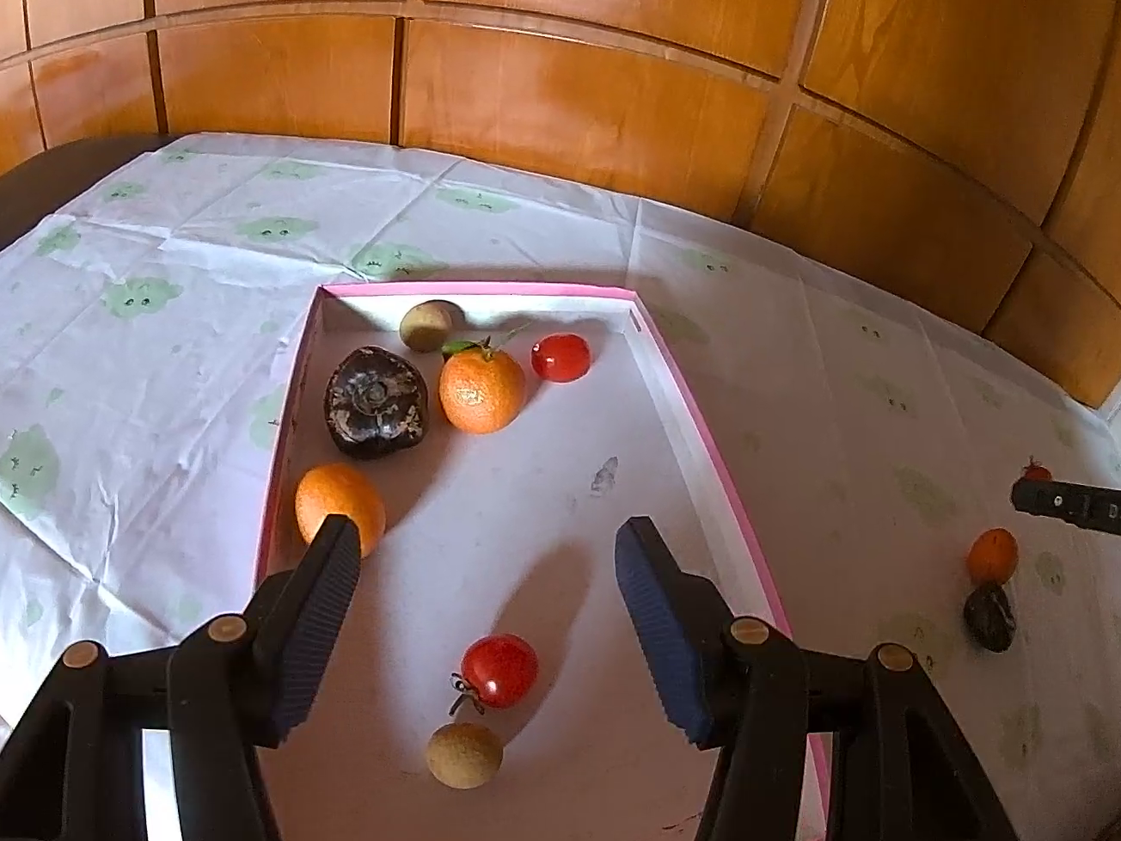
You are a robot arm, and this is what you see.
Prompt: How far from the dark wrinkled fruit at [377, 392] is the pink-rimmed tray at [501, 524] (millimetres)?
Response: 79 millimeters

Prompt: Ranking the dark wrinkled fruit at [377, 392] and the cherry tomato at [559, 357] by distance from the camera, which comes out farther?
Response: the cherry tomato

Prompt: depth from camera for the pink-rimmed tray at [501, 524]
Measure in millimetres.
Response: 222 millimeters

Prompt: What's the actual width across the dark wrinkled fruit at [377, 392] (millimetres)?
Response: 47 millimeters

